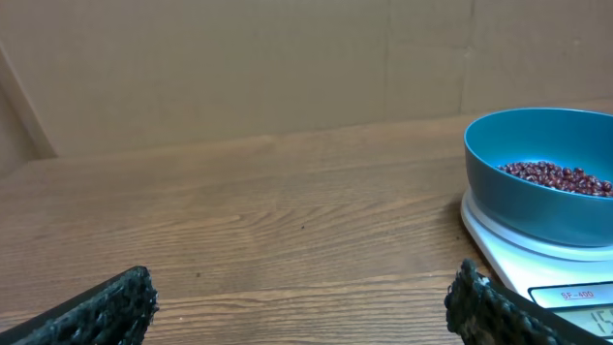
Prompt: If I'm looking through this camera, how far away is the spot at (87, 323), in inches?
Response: 2.7 inches

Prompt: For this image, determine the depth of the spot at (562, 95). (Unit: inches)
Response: 23.9 inches

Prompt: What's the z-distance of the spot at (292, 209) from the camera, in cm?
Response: 40.2 centimeters

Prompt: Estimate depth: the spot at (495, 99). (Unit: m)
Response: 0.606 meters

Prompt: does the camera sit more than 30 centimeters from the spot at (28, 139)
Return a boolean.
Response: True

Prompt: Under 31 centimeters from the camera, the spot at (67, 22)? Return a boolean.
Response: False

